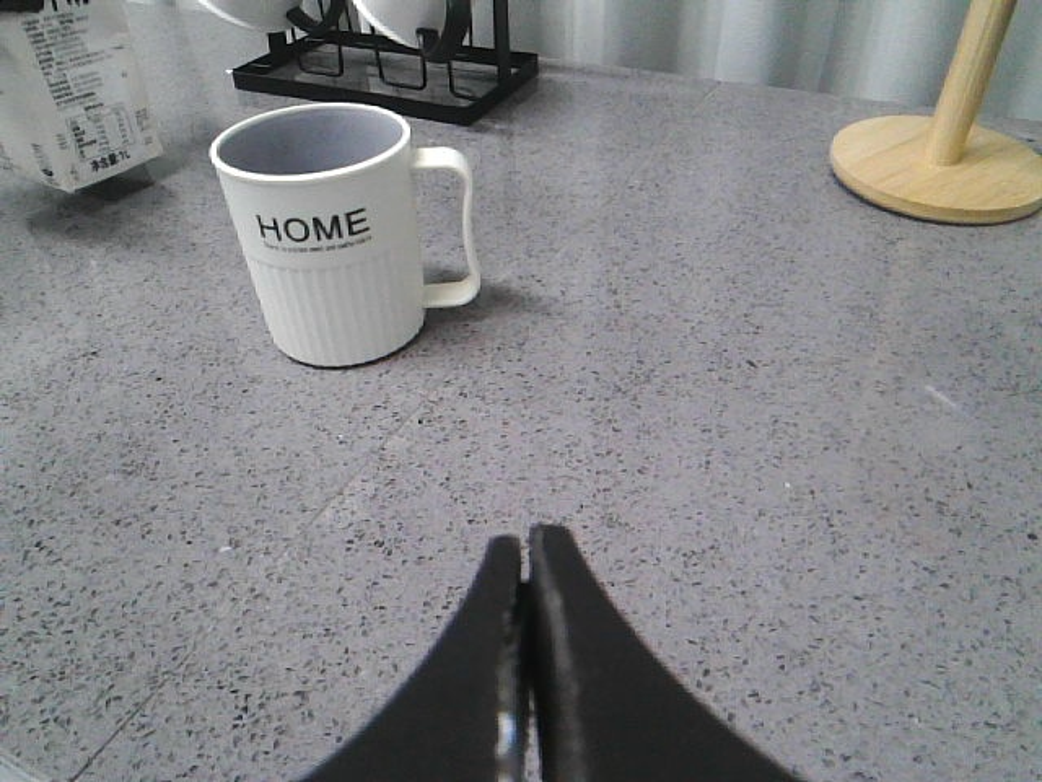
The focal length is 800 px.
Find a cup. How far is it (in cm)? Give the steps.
Position in the image: (334, 272)
Opposite edges: (320, 103), (402, 345)
Apparent span = √((402 − 320)² + (345 − 103)²) = 256 px
Actual span ≈ 11.3 cm
Distance = focal length × actual span / apparent span = 800 × 11.3 / 256 = 35.3 cm
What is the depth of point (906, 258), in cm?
44.9
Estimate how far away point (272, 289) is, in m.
0.342
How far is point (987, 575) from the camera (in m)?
0.281
